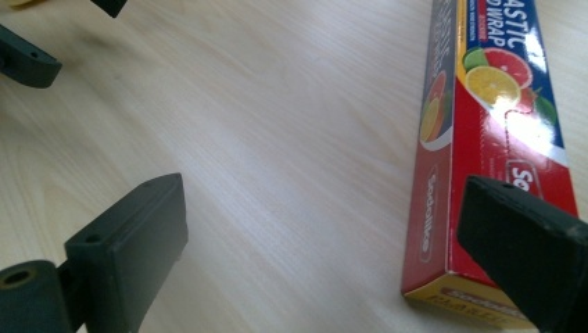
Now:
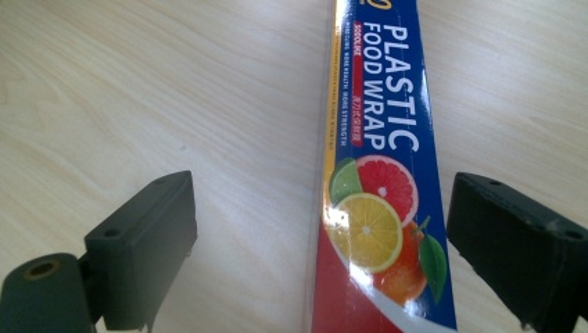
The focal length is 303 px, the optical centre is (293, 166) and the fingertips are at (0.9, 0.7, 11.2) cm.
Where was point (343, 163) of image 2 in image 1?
[472, 49]
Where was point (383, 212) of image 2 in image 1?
[505, 79]
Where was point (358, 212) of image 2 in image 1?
[486, 75]
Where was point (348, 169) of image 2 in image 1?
[477, 53]
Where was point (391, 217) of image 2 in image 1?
[512, 82]
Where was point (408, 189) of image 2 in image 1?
[524, 70]
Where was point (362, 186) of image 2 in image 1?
[488, 62]
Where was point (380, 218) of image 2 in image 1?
[503, 81]
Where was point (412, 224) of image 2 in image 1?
[528, 88]
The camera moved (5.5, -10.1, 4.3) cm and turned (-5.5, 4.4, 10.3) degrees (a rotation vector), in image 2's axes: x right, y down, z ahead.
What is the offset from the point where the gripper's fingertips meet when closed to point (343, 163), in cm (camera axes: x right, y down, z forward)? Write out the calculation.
Same point in image 1: (472, 49)
Lens distortion: small
With the camera's turn undone = (472, 49) rotated by (5.5, -4.4, -10.3) degrees = (423, -9)
Shift in y = -9 - 163 = -172 px
Pixels from centre = -9 - 166 = -175 px
Depth = (focal length * move down - pixels from centre * move ahead) / shift = (303 * (-10.1) - (-175) * 4.3) / (-172) = (-3060.3 - (-752.5)) / (-172) = -2307.8 / (-172) = 13.4 cm
Right of the camera = (x - centre x) * depth / focal length = (343 - 293) * 13.4 / 303 = 2.2 cm
Down from the camera = (y - centre y) * depth / focal length = (163 - 166) * 13.4 / 303 = -0.1 cm
Offset = (right, down, depth) - fingertips = (2.2, -0.1, 13.4) - (0.9, 0.7, 11.2) = (1.3, -0.8, 2.2) cm
Between the fingers? no
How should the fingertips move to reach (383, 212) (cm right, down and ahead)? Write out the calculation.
Same point in image 1: (505, 79)
Lens distortion: small
With the camera's turn undone = (505, 79) rotated by (5.5, -4.4, -10.3) degrees = (458, 17)
Shift in y = 17 - 212 = -195 px
Pixels from centre = 17 - 166 = -149 px
Depth = (focal length * move down - pixels from centre * move ahead) / shift = (303 * (-10.1) - (-149) * 4.3) / (-195) = (-3060.3 - (-640.7)) / (-195) = -2419.6 / (-195) = 12.4 cm
Right of the camera = (x - centre x) * depth / focal length = (383 - 293) * 12.4 / 303 = 3.7 cm
Down from the camera = (y - centre y) * depth / focal length = (212 - 166) * 12.4 / 303 = 1.9 cm
Offset = (right, down, depth) - fingertips = (3.7, 1.9, 12.4) - (0.9, 0.7, 11.2) = (2.8, 1.2, 1.2) cm
Between the fingers? maybe
